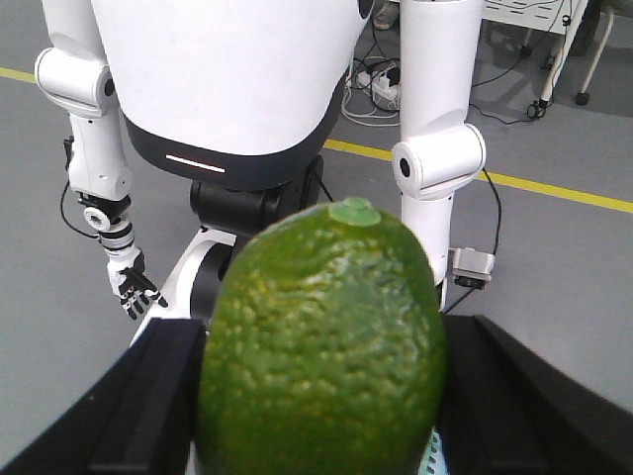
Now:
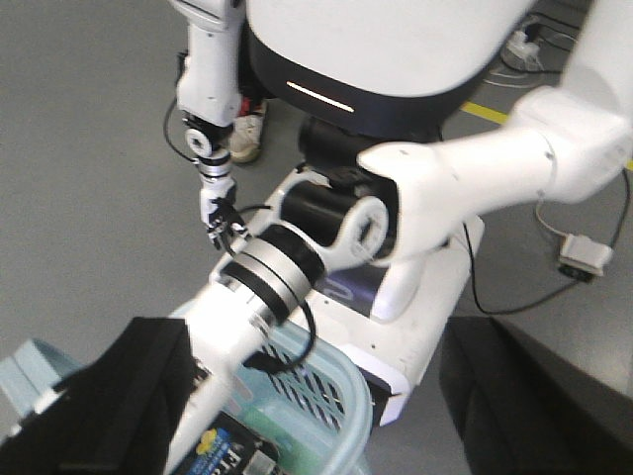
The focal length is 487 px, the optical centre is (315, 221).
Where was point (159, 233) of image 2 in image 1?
[70, 317]
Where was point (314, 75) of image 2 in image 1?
[186, 147]
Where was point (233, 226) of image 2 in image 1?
[146, 292]
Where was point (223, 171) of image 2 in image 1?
[126, 242]
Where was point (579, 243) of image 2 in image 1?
[466, 255]
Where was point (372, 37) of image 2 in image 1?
[226, 111]
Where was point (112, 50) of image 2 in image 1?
out of view
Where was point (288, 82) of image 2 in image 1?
[167, 155]
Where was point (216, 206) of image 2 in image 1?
[125, 277]
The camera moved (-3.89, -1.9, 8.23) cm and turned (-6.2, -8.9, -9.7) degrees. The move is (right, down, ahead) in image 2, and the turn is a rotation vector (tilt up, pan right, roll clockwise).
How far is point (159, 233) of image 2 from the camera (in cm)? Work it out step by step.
Same point in image 1: (70, 317)
Lens distortion: small
Corrected for the turn = (70, 317) rotated by (6.2, 8.9, 9.7) degrees = (153, 226)
Parallax in y = 226 − 233 = -7 px, too small to triangulate
Depth by eye ≈ 141.0 cm
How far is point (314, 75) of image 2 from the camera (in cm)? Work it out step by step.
Same point in image 1: (186, 147)
Lens distortion: small
Corrected for the turn = (186, 147) rotated by (6.2, 8.9, 9.7) degrees = (281, 80)
Parallax in x = 281 − 314 = -33 px
Pixels from centre = 281 − 315 = -34 px
Depth = (focal length × move right − pixels from centre × move ahead) ÷ parallax = (487 × (-3.89) − (-34) × 8.23) ÷ (-33) = (-1894.43 − (-279.82)) ÷ (-33) = -1614.61 ÷ (-33) = 48.9 cm
